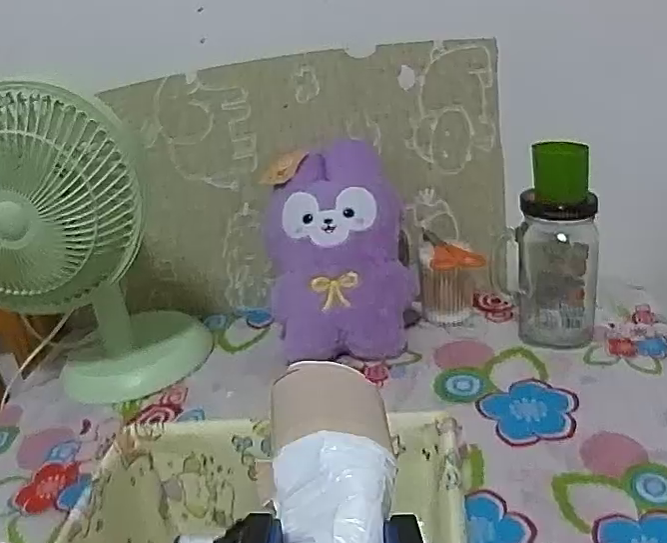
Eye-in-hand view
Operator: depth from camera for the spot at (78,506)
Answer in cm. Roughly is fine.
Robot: Roughly 28 centimetres.
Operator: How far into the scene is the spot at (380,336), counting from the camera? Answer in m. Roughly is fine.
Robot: 0.57 metres, roughly.
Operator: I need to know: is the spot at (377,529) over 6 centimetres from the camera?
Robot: yep
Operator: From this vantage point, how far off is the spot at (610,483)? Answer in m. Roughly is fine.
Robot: Roughly 0.38 metres.
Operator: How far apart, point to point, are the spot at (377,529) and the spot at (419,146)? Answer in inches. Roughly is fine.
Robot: approx 22 inches
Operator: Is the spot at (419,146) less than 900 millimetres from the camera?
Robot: yep
